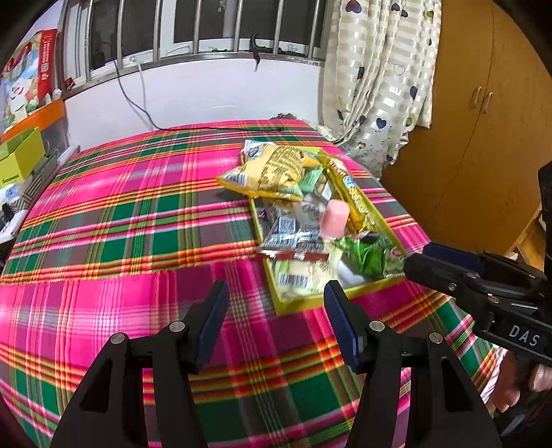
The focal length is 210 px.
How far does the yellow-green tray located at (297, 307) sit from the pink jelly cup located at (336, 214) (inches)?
4.4 in
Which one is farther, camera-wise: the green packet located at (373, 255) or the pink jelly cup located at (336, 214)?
The pink jelly cup
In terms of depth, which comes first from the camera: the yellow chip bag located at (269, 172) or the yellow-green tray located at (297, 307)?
The yellow-green tray
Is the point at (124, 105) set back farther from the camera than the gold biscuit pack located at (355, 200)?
Yes
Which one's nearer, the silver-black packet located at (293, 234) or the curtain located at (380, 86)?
The silver-black packet
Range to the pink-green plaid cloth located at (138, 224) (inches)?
9.5 in
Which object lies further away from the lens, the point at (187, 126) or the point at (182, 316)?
The point at (187, 126)
